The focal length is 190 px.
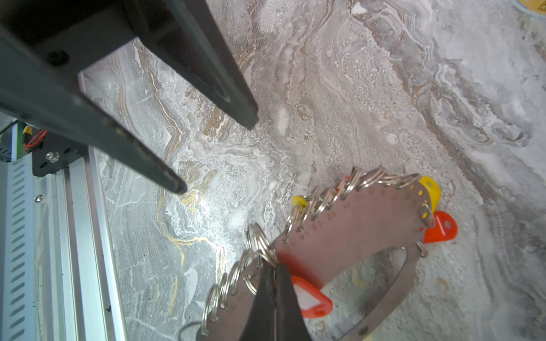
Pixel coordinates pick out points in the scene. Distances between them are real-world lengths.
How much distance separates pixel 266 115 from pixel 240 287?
171mm

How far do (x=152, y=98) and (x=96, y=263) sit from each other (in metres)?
0.196

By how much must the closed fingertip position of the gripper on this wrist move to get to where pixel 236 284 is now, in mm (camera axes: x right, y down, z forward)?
(-19, 7, 5)

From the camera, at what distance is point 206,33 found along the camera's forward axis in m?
0.062

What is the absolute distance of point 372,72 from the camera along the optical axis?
219 mm

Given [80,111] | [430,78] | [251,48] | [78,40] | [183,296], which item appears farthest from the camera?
[251,48]

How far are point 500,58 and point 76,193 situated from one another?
1.643ft

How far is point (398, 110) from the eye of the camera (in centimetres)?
20.0

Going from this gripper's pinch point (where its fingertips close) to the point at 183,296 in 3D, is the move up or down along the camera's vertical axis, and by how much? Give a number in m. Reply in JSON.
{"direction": "down", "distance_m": 0.065}

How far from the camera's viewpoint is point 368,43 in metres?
0.232

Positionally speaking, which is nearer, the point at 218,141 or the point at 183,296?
the point at 183,296

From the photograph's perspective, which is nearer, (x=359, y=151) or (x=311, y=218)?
(x=311, y=218)

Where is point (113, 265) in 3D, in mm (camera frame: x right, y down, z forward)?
(-169, 99, 202)

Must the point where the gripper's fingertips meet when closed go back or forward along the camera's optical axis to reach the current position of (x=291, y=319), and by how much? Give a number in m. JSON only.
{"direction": "back", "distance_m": 0.032}

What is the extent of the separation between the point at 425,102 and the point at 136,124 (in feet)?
1.132

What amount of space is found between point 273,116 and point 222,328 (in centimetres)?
18.4

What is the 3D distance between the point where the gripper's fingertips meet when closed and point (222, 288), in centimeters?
2.9

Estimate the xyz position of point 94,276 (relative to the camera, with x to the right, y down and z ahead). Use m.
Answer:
(-0.189, 0.109, 0.202)

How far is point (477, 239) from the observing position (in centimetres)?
15.5

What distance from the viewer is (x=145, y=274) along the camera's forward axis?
0.632 feet

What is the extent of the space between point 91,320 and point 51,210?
0.137 m

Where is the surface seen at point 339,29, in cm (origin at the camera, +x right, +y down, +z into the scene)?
(8.3, -16.5, 24.7)

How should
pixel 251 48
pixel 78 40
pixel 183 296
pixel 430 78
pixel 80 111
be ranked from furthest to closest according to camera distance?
pixel 251 48 → pixel 430 78 → pixel 183 296 → pixel 78 40 → pixel 80 111

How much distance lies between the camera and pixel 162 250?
0.198m

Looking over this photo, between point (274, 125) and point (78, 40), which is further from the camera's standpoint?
point (274, 125)

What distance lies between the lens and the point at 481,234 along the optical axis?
0.156 m

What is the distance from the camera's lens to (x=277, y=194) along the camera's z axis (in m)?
0.195
